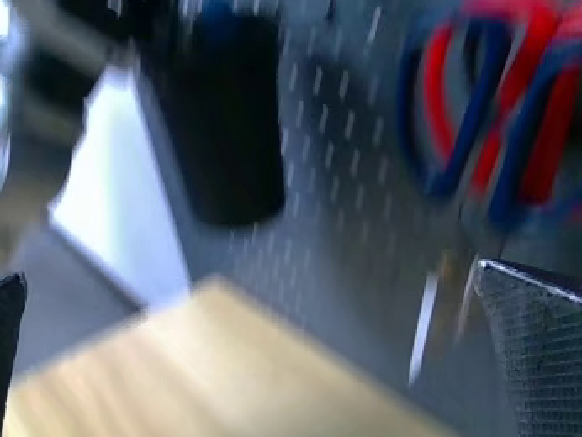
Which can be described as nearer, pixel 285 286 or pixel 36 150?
pixel 36 150

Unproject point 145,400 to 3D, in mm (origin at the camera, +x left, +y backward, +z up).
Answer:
(119, -529, -149)

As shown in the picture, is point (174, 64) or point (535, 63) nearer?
point (535, 63)

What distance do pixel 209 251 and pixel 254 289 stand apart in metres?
0.087

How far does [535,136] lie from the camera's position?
0.244 m

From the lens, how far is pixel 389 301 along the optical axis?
17.43 inches

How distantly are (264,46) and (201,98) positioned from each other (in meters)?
0.041

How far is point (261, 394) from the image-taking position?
0.514 metres

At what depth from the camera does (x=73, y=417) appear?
1.713 feet

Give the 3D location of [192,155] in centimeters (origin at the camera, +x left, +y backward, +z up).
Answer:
(5.4, -36.1, 3.5)

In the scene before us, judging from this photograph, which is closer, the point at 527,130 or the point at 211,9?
the point at 527,130

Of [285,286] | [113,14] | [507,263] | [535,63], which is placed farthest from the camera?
[285,286]

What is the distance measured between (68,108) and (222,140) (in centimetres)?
9.6

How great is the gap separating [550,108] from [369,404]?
0.302m

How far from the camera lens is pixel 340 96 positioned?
0.396 m

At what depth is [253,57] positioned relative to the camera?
0.334 metres

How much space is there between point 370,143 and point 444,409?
0.180 m

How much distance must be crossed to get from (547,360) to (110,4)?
0.236 meters

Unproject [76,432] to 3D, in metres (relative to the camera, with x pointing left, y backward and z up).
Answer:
(0.170, -0.504, -0.170)

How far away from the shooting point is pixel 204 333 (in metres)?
0.602

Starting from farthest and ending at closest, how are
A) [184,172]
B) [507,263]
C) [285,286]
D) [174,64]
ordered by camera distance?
[285,286]
[184,172]
[174,64]
[507,263]

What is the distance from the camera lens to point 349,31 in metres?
0.370

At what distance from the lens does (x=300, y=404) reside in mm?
498
